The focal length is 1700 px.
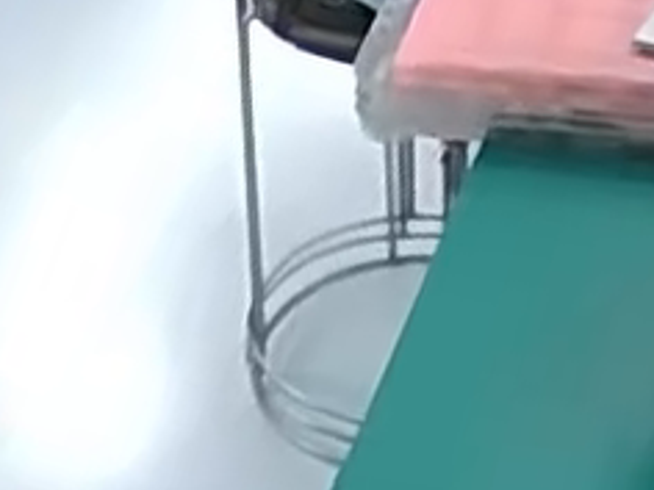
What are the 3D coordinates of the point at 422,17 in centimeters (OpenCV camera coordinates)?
(3.7, -8.9, 66.5)

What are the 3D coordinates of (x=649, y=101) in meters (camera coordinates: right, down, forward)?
(0.119, -0.053, 0.622)

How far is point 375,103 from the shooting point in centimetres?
62.0

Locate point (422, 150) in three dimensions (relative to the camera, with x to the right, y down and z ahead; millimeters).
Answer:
(96, -94, 1705)

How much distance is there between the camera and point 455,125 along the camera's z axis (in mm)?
636

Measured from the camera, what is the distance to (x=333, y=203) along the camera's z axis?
1870 millimetres

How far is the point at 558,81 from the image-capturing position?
2.059 ft

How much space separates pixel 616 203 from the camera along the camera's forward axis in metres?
0.603

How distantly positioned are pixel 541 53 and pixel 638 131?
0.168ft

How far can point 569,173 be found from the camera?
2.028ft

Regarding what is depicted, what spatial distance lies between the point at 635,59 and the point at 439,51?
75 millimetres

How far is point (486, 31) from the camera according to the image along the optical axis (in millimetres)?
647

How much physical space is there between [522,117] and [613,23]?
2.27 inches

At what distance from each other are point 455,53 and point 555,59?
3.8cm

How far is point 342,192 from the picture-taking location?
1.852 metres
